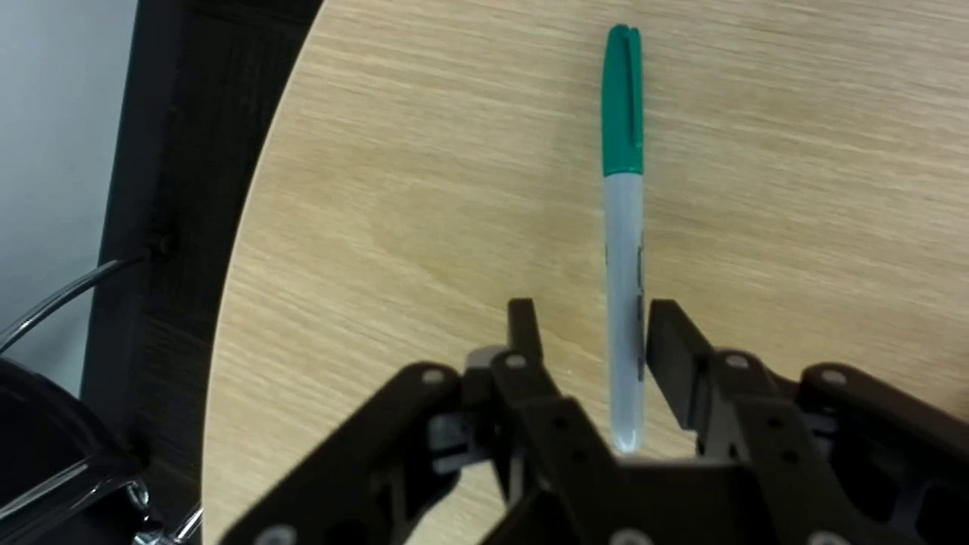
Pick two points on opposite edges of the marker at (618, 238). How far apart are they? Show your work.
Physical size ≈ 1.1 cm
Opposite edges: (605, 238), (642, 238)
Apparent size = 642 - 605 = 37 px
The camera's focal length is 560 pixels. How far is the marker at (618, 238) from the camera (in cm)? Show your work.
Depth = focal length · physical size / apparent size = 560 · 1.1 / 37 = 16.6 cm
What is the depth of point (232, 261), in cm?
24.3
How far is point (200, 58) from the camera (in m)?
1.083
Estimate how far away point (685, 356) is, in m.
0.137
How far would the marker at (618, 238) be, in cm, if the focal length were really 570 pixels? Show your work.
Depth = focal length · physical size / apparent size = 570 · 1.1 / 37 = 16.9 cm
